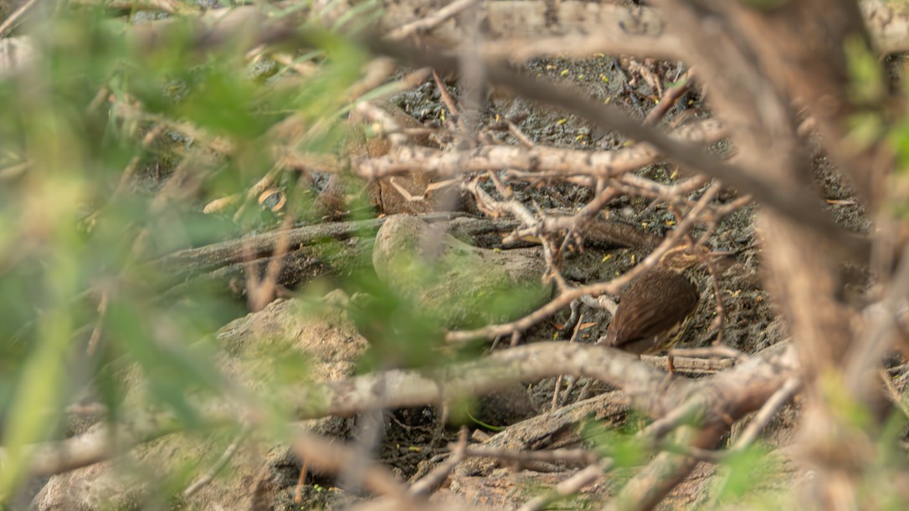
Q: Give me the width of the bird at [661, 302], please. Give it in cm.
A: 6.2 cm.
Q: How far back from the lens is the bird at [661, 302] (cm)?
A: 129.1 cm.
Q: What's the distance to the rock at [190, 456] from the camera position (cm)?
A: 118.9 cm.
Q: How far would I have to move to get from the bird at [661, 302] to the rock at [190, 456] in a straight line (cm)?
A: 43.5 cm.
